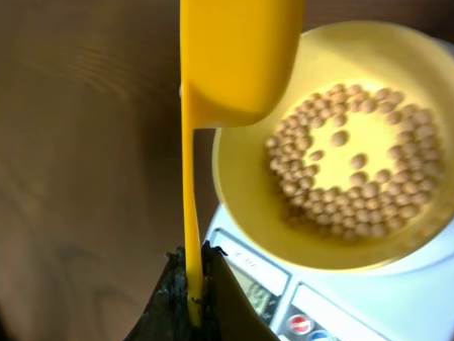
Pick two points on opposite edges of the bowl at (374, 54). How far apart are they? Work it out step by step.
True size ≈ 11.2 cm
Edges: (266, 251), (445, 50)
Size in pixels = √((445 - 266)² + (251 - 50)²) = 269 px
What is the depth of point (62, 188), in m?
0.47
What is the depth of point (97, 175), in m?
0.42
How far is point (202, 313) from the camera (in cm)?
6.4
